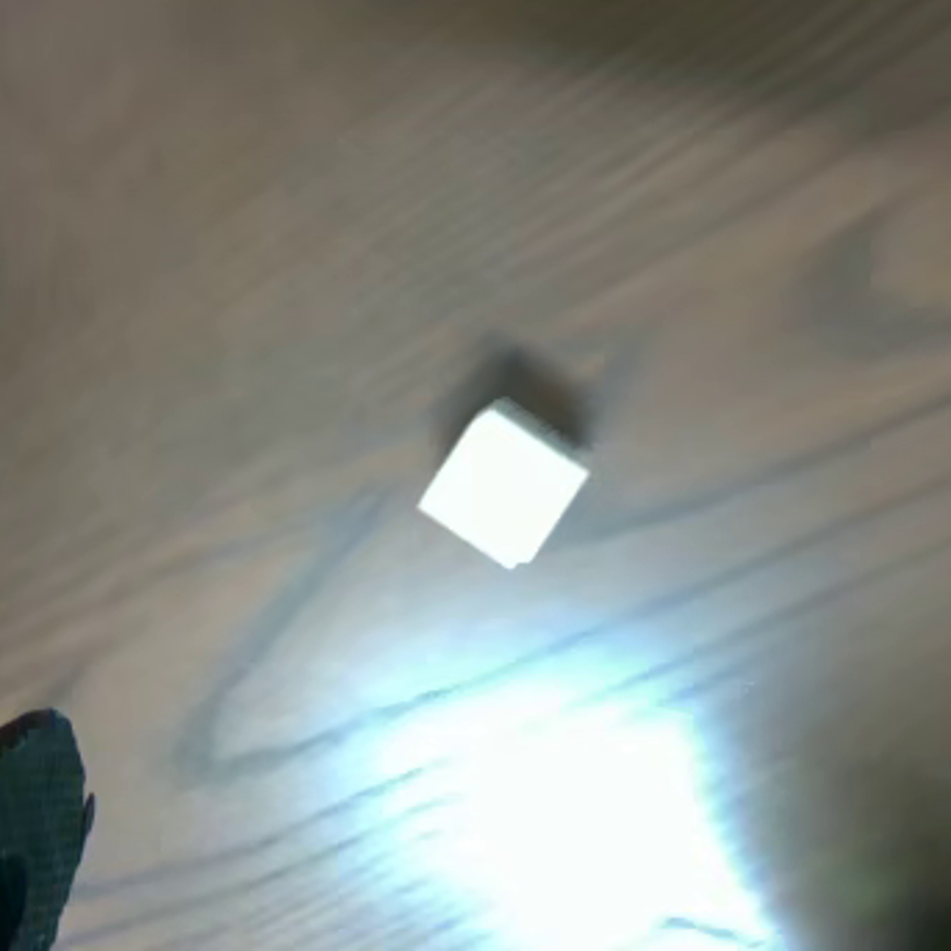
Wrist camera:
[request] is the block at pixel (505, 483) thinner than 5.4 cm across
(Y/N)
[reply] Y
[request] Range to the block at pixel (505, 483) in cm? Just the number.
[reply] 22.8
